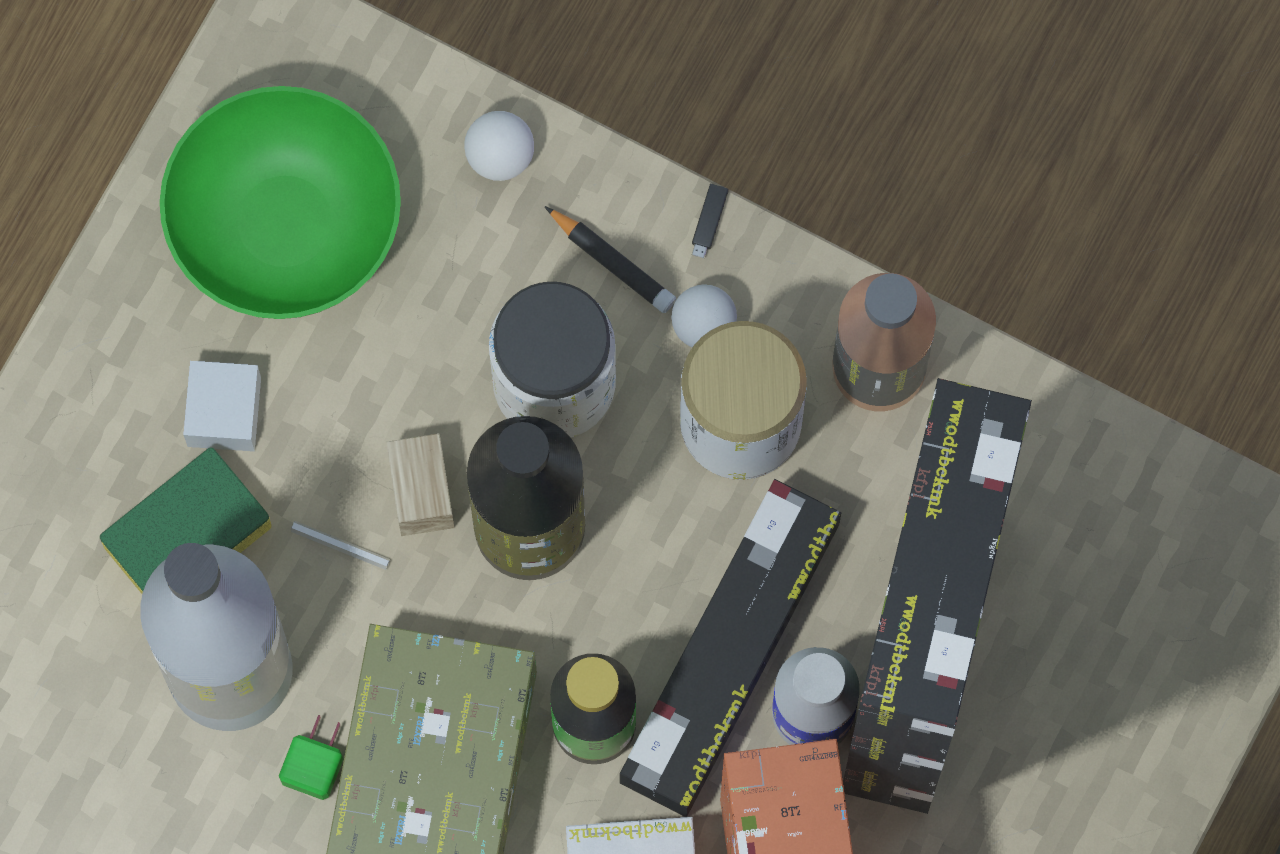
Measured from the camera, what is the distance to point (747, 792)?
320.4cm

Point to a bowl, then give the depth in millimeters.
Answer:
(280, 202), 3453 millimeters

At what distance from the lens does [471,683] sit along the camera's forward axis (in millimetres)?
3322

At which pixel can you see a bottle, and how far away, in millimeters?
(527, 497), 3236 millimeters

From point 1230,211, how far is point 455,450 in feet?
3.657

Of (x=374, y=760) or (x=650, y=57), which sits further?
(x=650, y=57)

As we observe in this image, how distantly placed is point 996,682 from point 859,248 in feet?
3.313

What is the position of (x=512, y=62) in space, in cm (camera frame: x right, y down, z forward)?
(-10.0, -28.5, 439.0)

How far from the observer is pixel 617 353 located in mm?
3436

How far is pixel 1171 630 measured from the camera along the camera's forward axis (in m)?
3.398

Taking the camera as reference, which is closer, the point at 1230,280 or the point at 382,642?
the point at 382,642

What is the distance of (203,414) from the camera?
3394mm

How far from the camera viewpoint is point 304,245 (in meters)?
3.447

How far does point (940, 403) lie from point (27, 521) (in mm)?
618

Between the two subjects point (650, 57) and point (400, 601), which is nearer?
point (400, 601)

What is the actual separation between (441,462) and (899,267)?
40.78 inches

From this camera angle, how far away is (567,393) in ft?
10.883

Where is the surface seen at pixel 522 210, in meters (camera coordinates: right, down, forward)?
(-0.072, -0.133, 3.457)

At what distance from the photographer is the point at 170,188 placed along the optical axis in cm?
341.7
